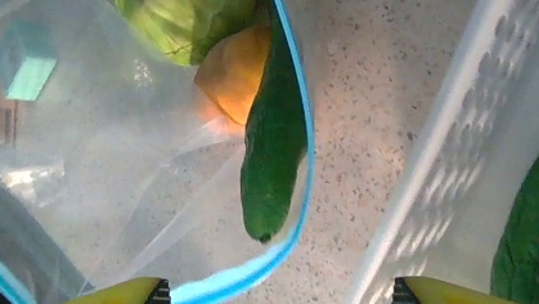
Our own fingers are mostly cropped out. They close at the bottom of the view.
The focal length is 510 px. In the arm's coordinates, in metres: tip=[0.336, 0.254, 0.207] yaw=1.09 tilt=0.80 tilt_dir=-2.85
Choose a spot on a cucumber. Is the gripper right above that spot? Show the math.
Cucumber: at (524, 258)
Spot straight below the gripper: (506, 208)
Error right in the image ~ 0.012 m
Error up in the image ~ -0.019 m
Image right, in the arm's axes = (cos(yaw), sin(yaw)) = (cos(1.09), sin(1.09)) = (0.462, 0.887)
Image up, in the arm's axes = (-sin(yaw), cos(yaw)) = (-0.887, 0.462)
Move = error right * image right + error up * image up = 0.012 * (0.462, 0.887) + (-0.019) * (-0.887, 0.462) = (0.022, 0.002) m
New position = tip + move = (0.336, 0.254) + (0.022, 0.002) = (0.358, 0.256) m
Length of the move = sqrt(0.022**2 + 0.002**2) = 0.022 m
Lined up (within 0.02 m)? 0.022 >= 0.02, so no
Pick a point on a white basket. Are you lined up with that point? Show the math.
White basket: at (495, 116)
Spot straight below the gripper: (506, 208)
Error right in the image ~ 0.001 m
Error up in the image ~ 0.044 m
Image right, in the arm's axes = (cos(yaw), sin(yaw)) = (cos(1.09), sin(1.09)) = (0.462, 0.887)
Image up, in the arm's axes = (-sin(yaw), cos(yaw)) = (-0.887, 0.462)
Move = error right * image right + error up * image up = 0.001 * (0.462, 0.887) + 0.044 * (-0.887, 0.462) = (-0.039, 0.021) m
New position = tip + move = (0.336, 0.254) + (-0.039, 0.021) = (0.297, 0.275) m
Length of the move = sqrt((-0.039)**2 + 0.021**2) = 0.044 m
Lined up (within 0.02 m)? 0.044 >= 0.02, so no
